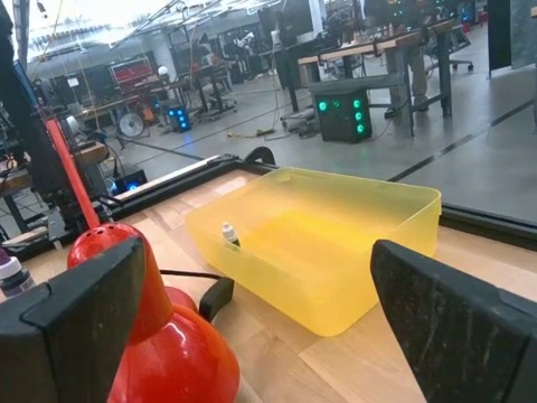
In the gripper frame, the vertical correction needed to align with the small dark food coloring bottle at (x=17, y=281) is 18.3 centimetres down.
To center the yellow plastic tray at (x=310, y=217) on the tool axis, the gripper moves 10.9 centimetres right and 14.8 centimetres down.
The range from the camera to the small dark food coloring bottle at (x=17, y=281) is 42.9 centimetres.
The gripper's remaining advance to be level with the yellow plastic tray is 38.7 centimetres.
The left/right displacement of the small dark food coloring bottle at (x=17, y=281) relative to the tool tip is 26.0 centimetres left.
